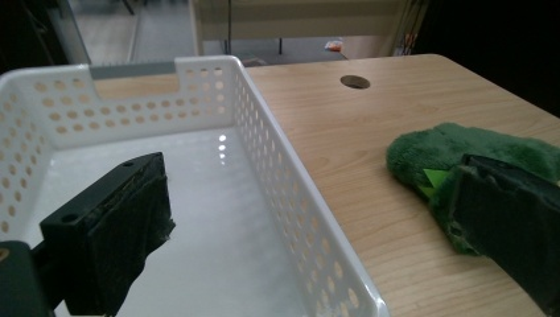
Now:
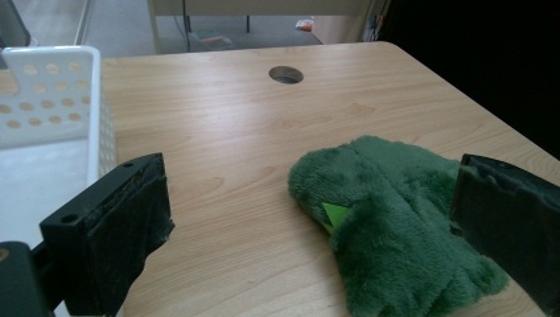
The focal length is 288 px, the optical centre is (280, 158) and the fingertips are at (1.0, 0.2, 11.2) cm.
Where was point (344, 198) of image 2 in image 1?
[442, 164]
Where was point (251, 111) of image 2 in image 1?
[334, 110]
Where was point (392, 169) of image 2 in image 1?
[478, 144]
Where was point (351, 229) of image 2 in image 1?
[452, 186]
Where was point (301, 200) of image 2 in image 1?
[400, 171]
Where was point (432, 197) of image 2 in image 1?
[516, 162]
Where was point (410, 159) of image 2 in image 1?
[489, 137]
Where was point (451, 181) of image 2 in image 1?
[531, 151]
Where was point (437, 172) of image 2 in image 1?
[517, 144]
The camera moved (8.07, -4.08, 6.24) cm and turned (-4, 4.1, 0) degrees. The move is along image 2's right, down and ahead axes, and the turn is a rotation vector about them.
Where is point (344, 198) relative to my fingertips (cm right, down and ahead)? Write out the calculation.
Match in image 1: (442, 164)
Lens distortion: small
Corrected for the turn = (442, 164) rotated by (4, -4.1, 0) degrees = (416, 144)
Parallax in x = 416 - 344 = 72 px
Pixels from centre = 416 - 280 = 136 px
Depth = (focal length * move right - pixels from centre * move ahead) / parallax = (288 * 8.07 - 136 * 6.24) / 72 = (2324.16 - 848.64) / 72 = 1475.52 / 72 = 20.5 cm
Right of the camera = (x - centre x) * depth / focal length = (344 - 280) * 20.5 / 288 = 4.6 cm
Down from the camera = (y - centre y) * depth / focal length = (198 - 158) * 20.5 / 288 = 2.8 cm
Offset = (right, down, depth) - fingertips = (4.6, 2.8, 20.5) - (1.0, 0.2, 11.2) = (3.6, 2.6, 9.3) cm
Is that point where the fingertips would close? no
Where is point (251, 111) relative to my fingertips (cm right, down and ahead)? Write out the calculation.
Match in image 1: (334, 110)
Lens distortion: small
Corrected for the turn = (334, 110) rotated by (4, -4.1, 0) degrees = (314, 90)
Parallax in x = 314 - 251 = 63 px
Pixels from centre = 314 - 280 = 34 px
Depth = (focal length * move right - pixels from centre * move ahead) / parallax = (288 * 8.07 - 34 * 6.24) / 63 = (2324.16 - 212.16) / 63 = 2112 / 63 = 33.5 cm
Right of the camera = (x - centre x) * depth / focal length = (251 - 280) * 33.5 / 288 = -3.4 cm
Down from the camera = (y - centre y) * depth / focal length = (111 - 158) * 33.5 / 288 = -5.5 cm
Offset = (right, down, depth) - fingertips = (-3.4, -5.5, 33.5) - (1.0, 0.2, 11.2) = (-4.4, -5.7, 22.3) cm
Is that point where the fingertips would close? no
